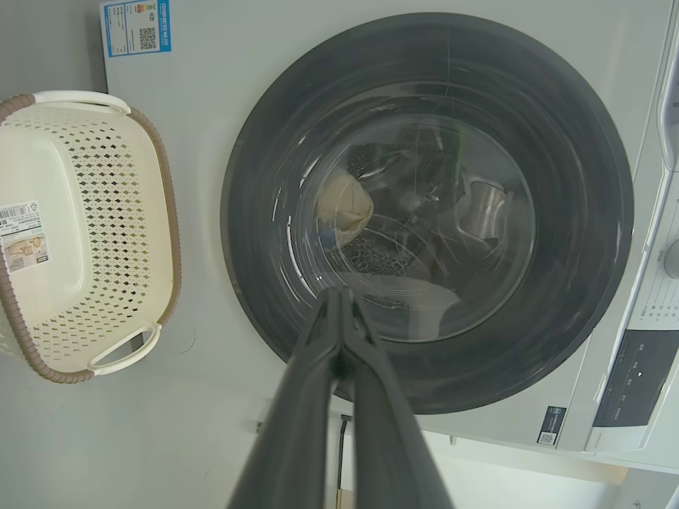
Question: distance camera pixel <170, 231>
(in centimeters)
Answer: 48.9 centimeters

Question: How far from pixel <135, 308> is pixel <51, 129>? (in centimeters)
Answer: 25.5 centimeters

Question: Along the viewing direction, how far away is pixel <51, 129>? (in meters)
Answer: 0.418 meters

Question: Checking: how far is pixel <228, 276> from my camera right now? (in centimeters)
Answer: 48.1 centimeters

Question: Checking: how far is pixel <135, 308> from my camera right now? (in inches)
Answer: 19.0 inches

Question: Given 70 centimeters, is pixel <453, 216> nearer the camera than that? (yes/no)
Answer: yes

